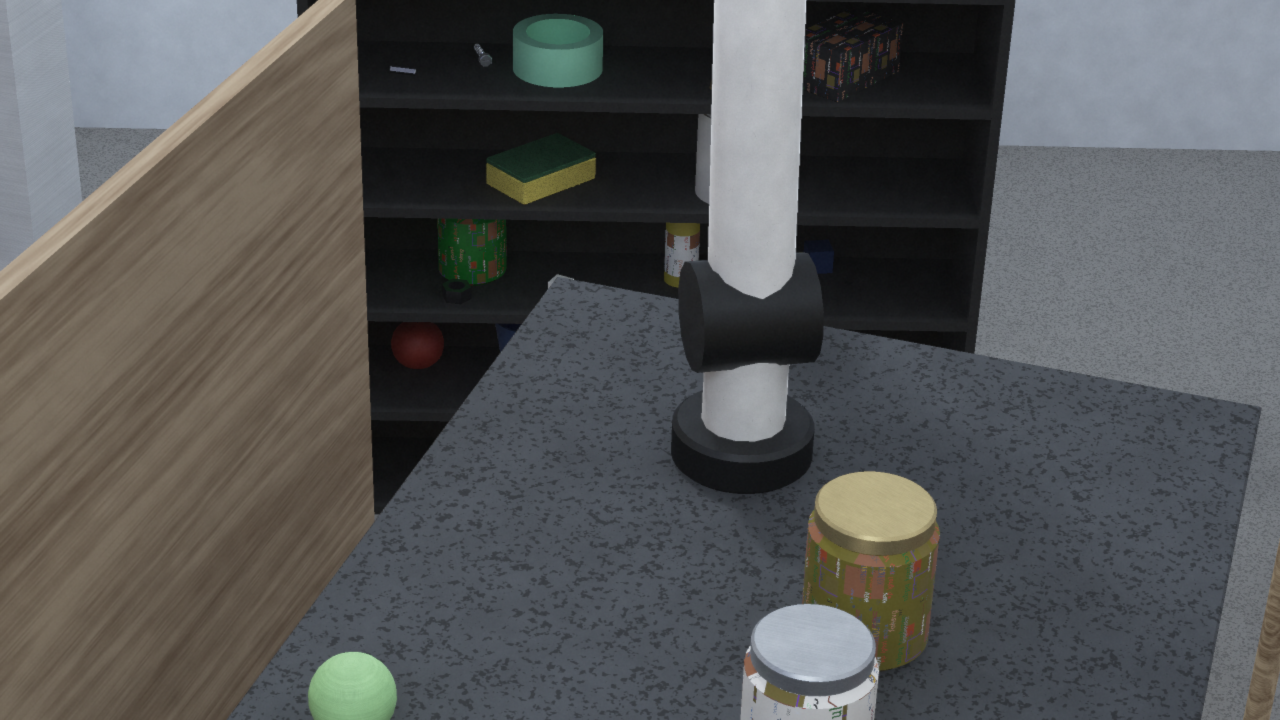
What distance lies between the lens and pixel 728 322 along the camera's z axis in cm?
172.3

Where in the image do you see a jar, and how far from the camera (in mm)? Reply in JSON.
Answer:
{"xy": [875, 559], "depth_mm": 1561}

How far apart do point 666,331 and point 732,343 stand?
0.888 ft

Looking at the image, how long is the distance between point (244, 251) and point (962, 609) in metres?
0.639

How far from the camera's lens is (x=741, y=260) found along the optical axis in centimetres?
171.7

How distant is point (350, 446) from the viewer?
2.193 m

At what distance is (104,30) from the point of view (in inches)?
154.72

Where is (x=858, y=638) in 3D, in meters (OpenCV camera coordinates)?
(0.133, 0.170, 1.454)

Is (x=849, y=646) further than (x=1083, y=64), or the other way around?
(x=1083, y=64)

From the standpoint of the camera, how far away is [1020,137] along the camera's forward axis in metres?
4.051

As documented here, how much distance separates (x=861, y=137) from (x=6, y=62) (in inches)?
43.44

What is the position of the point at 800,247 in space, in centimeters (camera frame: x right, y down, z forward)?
(20.6, -14.5, 306.3)

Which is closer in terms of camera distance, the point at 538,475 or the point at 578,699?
the point at 578,699

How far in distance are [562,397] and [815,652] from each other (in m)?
0.512

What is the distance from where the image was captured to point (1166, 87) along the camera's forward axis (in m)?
4.006

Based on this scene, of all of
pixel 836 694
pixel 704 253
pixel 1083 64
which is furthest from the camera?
pixel 1083 64

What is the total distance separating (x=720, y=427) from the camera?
1790 millimetres

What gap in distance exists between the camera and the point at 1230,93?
4013 mm
